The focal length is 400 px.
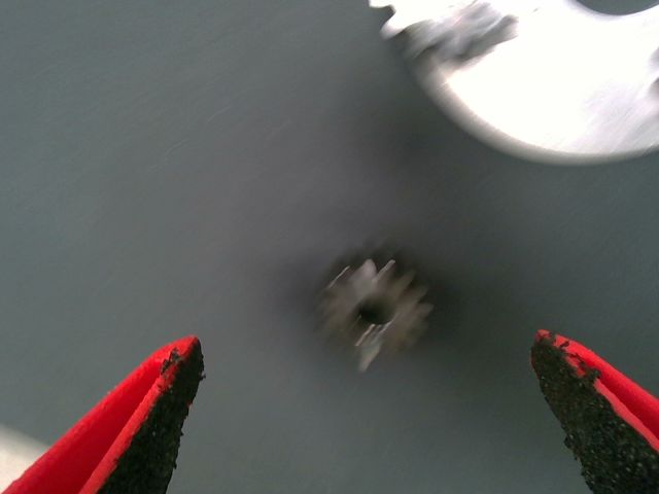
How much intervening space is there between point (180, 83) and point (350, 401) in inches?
6.06

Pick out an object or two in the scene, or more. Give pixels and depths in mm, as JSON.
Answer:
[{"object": "white disc", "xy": [556, 82], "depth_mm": 125}]

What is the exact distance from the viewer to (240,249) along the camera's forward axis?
0.533 feet

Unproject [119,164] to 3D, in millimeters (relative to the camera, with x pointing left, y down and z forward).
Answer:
(84, -30, 153)

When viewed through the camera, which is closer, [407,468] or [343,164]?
[343,164]

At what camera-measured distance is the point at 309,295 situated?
16.7cm

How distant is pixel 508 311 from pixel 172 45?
163mm

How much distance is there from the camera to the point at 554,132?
13.1 cm

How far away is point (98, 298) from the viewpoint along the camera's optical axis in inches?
6.97

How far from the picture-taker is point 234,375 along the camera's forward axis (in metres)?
0.186

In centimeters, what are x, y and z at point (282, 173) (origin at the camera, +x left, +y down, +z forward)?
(2.0, -2.6, 14.9)

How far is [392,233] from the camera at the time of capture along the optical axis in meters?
0.154

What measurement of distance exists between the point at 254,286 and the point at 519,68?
0.126m

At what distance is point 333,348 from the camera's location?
176mm

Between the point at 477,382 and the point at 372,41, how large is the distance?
148 mm

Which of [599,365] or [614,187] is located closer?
[599,365]

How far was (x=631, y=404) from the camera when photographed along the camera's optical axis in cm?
7.2

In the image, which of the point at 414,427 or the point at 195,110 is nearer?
the point at 195,110
